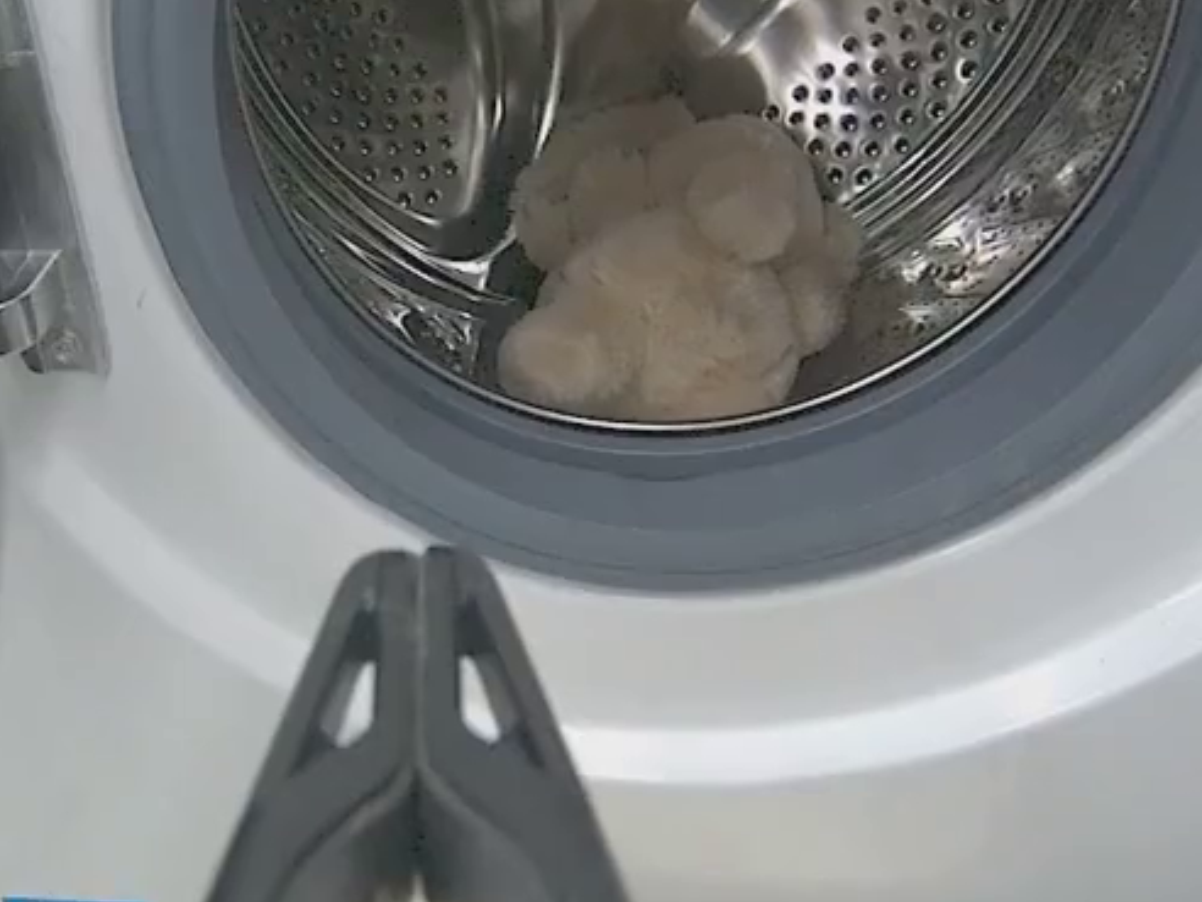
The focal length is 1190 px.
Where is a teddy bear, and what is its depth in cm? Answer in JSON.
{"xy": [690, 240], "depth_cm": 59.8}
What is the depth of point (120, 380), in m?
0.392
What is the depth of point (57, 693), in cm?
45.3
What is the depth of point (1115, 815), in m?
0.448
